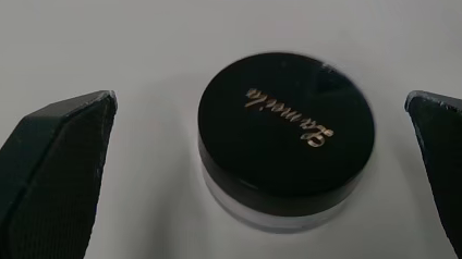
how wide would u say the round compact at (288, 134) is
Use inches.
1.9 in
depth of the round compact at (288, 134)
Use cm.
12.3 cm
